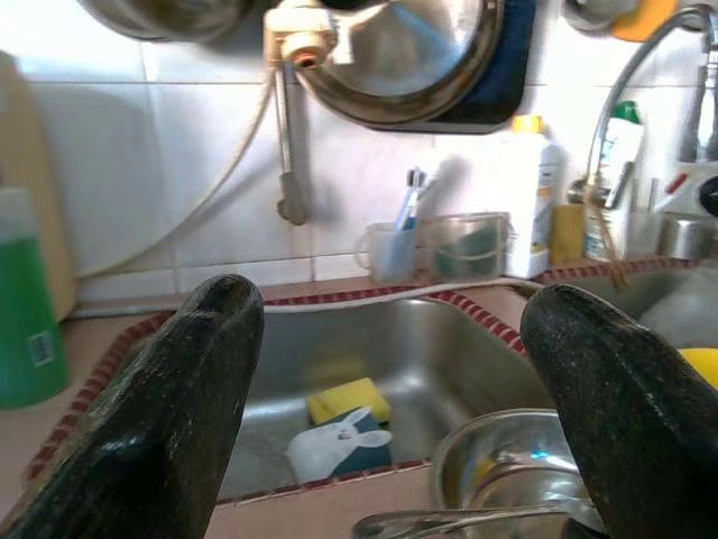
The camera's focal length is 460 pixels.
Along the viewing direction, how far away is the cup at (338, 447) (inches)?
roughly 18.2 in
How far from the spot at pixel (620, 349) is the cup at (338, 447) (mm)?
roughly 433 mm
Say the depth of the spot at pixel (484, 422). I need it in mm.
roughly 288 mm
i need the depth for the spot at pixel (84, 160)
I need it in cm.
roughly 55.7 cm
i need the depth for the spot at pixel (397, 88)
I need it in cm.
roughly 56.1 cm
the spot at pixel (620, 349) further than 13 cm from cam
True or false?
false
